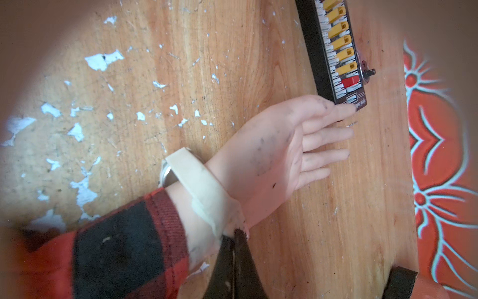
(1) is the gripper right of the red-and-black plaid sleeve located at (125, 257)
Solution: yes
